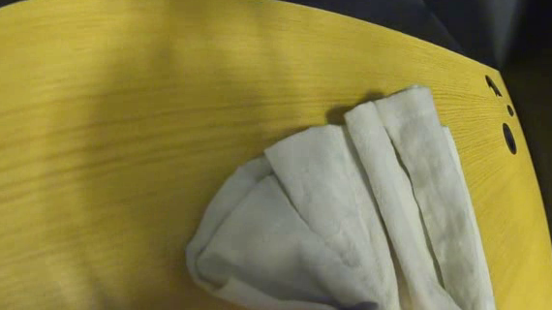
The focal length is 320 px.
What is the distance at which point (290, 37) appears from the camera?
17.1 cm

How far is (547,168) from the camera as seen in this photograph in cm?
42.8

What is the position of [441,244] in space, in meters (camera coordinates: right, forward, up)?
(0.106, 0.174, -0.067)

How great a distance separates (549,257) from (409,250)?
0.531 metres

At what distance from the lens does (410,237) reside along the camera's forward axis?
6.16 inches

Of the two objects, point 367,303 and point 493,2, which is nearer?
point 367,303

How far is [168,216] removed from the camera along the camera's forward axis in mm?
107

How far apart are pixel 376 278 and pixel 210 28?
0.162 metres

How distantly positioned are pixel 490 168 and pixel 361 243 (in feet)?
0.861

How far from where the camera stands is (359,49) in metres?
0.207

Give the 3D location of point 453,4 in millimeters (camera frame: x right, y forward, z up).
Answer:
(303, 454, 340)

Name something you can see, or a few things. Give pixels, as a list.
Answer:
- wooden table [71, 161]

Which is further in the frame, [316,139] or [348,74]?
[348,74]

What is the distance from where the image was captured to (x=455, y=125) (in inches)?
10.41

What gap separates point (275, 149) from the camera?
13.6cm

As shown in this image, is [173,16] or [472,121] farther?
[472,121]

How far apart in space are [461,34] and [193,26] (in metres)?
0.564

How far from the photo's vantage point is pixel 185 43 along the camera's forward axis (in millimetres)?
133
